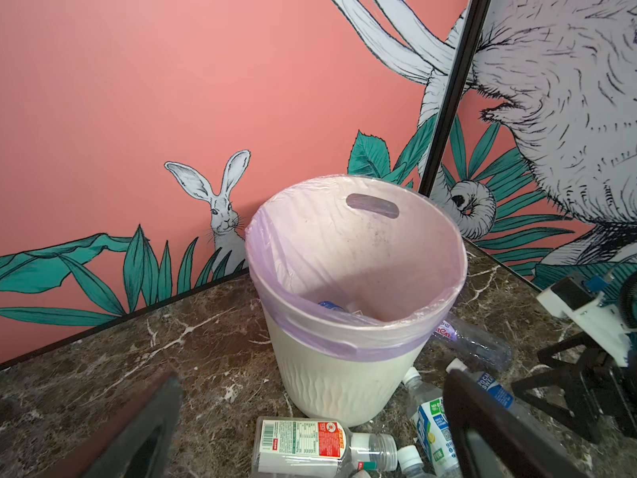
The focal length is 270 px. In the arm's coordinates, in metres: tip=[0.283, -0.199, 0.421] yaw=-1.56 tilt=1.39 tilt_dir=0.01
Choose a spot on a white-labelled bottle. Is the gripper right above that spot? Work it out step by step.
White-labelled bottle: pixel (299, 447)
Spot straight below the gripper: below the picture
Error right in the picture ≈ -0.010 m
Error up in the picture ≈ 0.082 m
Picture right, in the arm's axes = (cos(yaw), sin(yaw)) = (cos(-1.56), sin(-1.56)) = (0.011, -1.000)
Picture up, in the arm's axes = (-sin(yaw), cos(yaw)) = (1.000, 0.011)
Move = error right · picture right + error up · picture up = -0.010 · (0.011, -1.000) + 0.082 · (1.000, 0.011) = (0.082, 0.011) m
Target = tip + move = (0.283, -0.199) + (0.082, 0.011) = (0.365, -0.188) m
Length of the move = √(0.082² + 0.011²) = 0.083 m
Lined up (within 0.02 m)? 0.083 ≥ 0.02, so no
